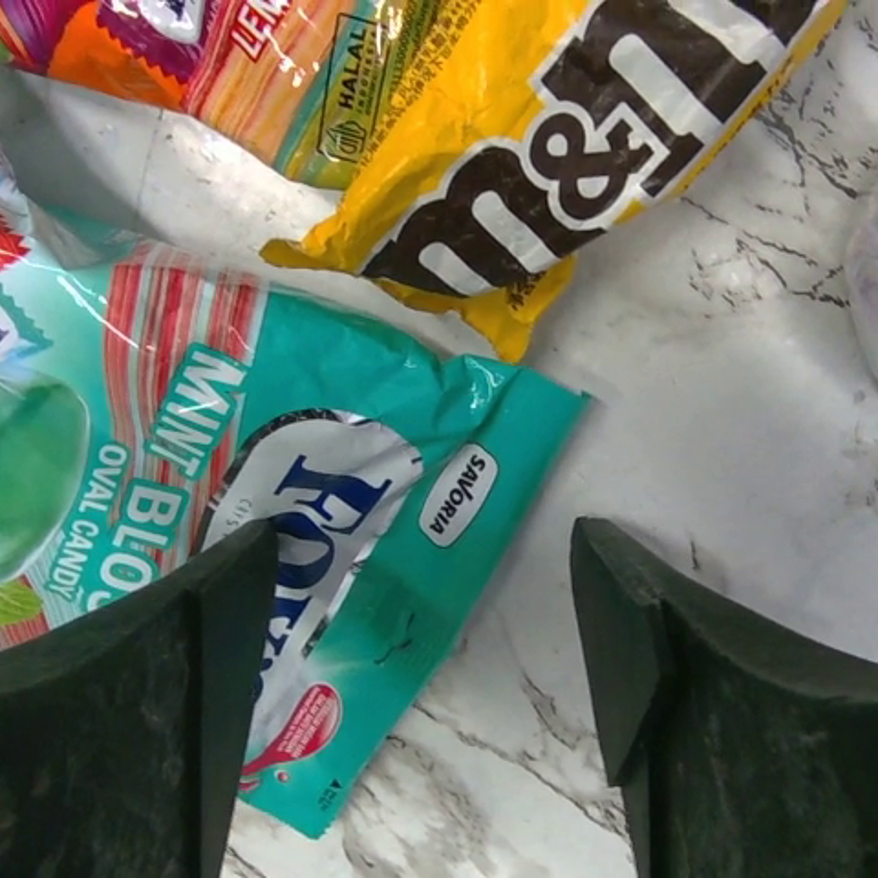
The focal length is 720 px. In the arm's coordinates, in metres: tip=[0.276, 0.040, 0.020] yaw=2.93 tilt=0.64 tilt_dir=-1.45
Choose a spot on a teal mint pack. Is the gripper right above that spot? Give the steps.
Teal mint pack: pixel (97, 397)
Going straight down, the gripper lands at: (424, 530)
Error right in the picture ~ -0.051 m
Error up in the picture ~ 0.032 m
Picture right, in the arm's axes = (cos(yaw), sin(yaw)) = (cos(2.93), sin(2.93)) = (-0.978, 0.210)
Picture up, in the arm's axes = (-sin(yaw), cos(yaw)) = (-0.210, -0.978)
Move = error right * picture right + error up * picture up = -0.051 * (-0.978, 0.210) + 0.032 * (-0.210, -0.978) = (0.043, -0.042) m
New position = tip + move = (0.276, 0.040) + (0.043, -0.042) = (0.319, -0.002) m
Distance to move = sqrt(0.043**2 + (-0.042)**2) = 0.060 m
Lined up (within 0.02 m)? 0.060 >= 0.02, so no
